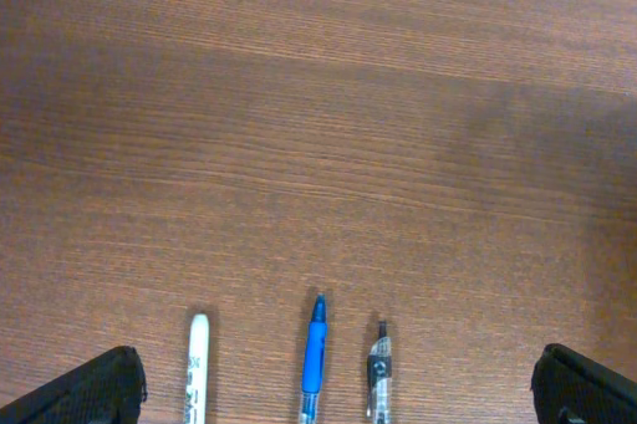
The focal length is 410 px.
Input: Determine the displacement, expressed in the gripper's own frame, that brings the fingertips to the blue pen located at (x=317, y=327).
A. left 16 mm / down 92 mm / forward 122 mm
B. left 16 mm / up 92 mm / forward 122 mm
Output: A. left 16 mm / down 92 mm / forward 122 mm
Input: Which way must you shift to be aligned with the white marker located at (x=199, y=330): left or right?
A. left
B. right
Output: A. left
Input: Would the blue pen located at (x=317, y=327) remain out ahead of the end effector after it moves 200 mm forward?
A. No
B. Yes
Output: A. No
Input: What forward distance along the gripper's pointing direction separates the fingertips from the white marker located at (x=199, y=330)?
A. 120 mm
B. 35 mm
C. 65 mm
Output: A. 120 mm
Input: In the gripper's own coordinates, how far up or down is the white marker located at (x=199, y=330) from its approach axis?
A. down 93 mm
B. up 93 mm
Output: A. down 93 mm
